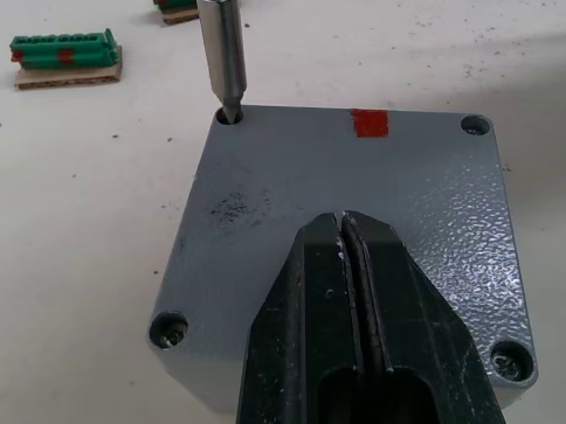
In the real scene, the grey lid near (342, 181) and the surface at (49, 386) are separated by 11 centimetres, point to point.
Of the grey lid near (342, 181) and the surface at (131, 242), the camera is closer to the grey lid near (342, 181).
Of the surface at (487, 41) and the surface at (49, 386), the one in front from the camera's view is the surface at (49, 386).
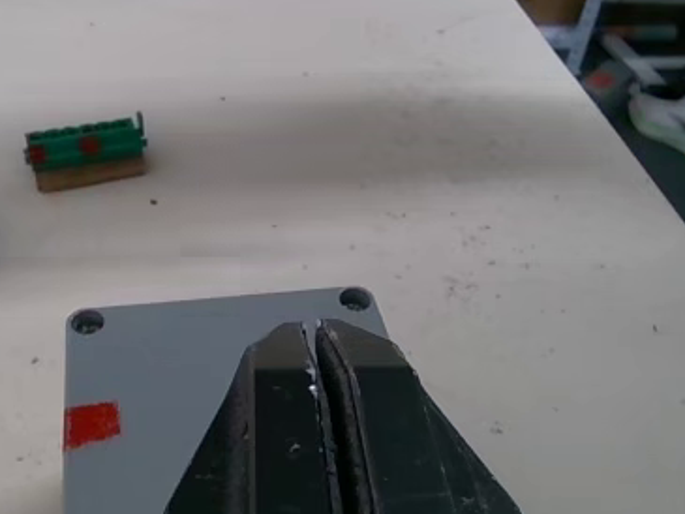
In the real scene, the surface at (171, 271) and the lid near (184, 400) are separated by 12 centimetres, point to point.
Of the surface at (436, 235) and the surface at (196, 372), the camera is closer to the surface at (196, 372).
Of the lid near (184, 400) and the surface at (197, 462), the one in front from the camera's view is the surface at (197, 462).
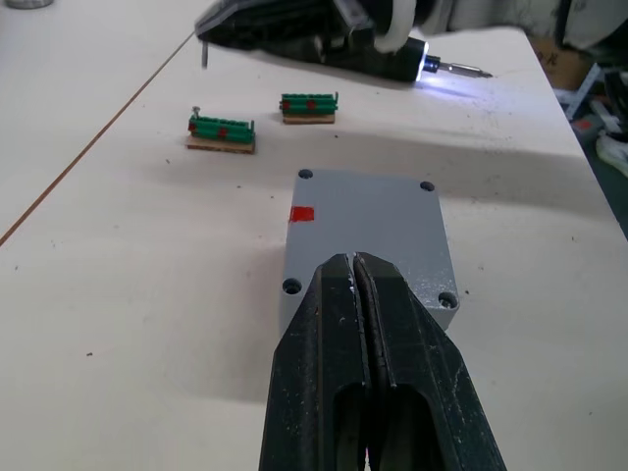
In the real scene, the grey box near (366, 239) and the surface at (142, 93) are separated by 26 centimetres, point to point.
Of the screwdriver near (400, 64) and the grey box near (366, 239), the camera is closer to the grey box.
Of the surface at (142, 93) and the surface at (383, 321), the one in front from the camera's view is the surface at (383, 321).
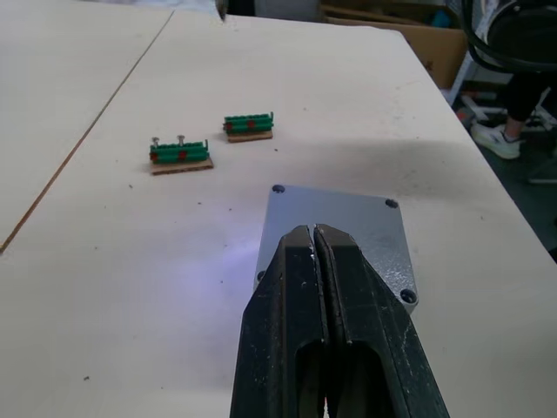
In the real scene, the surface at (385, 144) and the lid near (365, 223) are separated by 19 centimetres, point to point.
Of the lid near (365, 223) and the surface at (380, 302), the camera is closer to the surface at (380, 302).
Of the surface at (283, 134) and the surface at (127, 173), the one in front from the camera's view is the surface at (127, 173).
